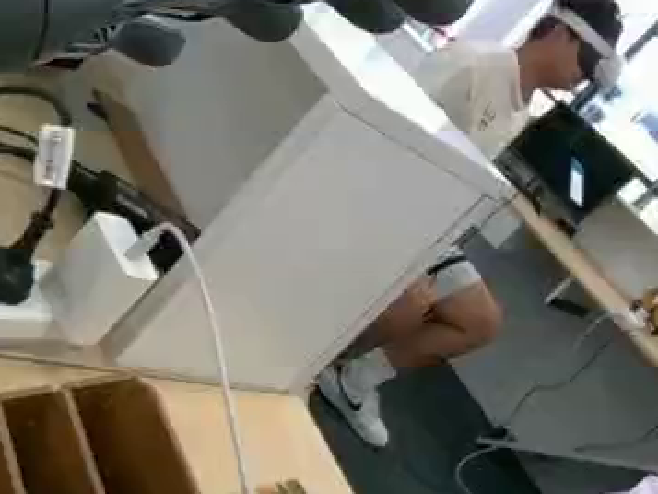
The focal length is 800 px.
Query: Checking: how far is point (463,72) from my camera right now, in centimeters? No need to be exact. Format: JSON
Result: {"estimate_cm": 199}
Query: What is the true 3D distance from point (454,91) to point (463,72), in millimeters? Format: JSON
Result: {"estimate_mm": 50}
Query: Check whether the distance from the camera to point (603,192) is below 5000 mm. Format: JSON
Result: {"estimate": true}
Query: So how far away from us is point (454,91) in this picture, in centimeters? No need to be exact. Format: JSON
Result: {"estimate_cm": 200}
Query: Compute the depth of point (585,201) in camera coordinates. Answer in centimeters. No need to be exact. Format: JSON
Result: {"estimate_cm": 302}
